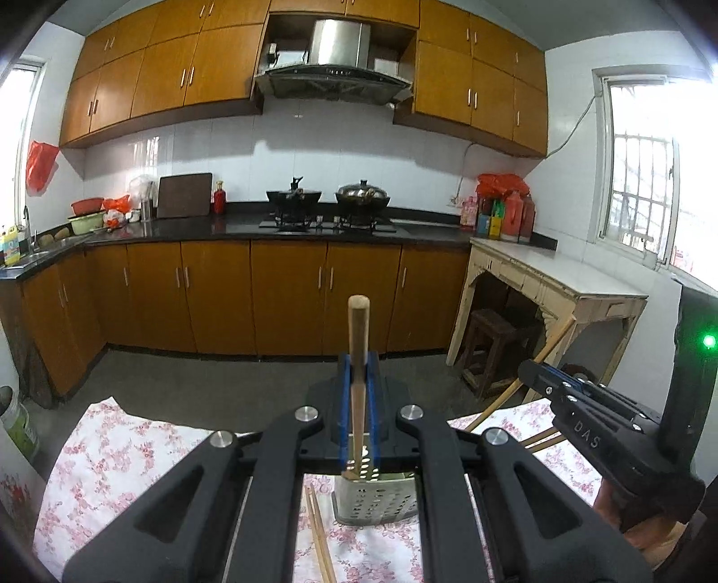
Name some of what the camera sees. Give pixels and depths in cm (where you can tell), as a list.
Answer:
- pale green perforated utensil holder (377, 500): 23.2 cm
- wooden chopstick (359, 350)
- floral cloth (125, 457)
- worn side table (560, 287): 77.8 cm

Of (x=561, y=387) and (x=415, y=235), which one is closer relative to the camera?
(x=561, y=387)

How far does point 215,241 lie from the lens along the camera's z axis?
3.924ft

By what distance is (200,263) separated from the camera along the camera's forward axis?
47.90 inches

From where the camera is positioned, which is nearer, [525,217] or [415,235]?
[415,235]

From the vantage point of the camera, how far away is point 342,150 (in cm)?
165.2

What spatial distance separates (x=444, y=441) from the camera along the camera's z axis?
6.4 centimetres

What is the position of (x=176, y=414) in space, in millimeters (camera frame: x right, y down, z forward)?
(-867, 579, 1010)

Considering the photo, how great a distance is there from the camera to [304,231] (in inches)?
51.14

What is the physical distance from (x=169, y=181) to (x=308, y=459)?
6.690 ft

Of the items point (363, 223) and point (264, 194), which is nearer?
point (363, 223)

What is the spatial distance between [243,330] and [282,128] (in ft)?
4.235

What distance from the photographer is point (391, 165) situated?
68.75 inches

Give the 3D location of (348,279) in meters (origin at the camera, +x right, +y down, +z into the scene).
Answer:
(-0.050, -0.069, 1.403)

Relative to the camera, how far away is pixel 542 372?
163 millimetres

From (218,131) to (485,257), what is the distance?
5.982 feet

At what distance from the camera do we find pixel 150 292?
1.204 m

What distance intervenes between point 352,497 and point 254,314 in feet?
4.221
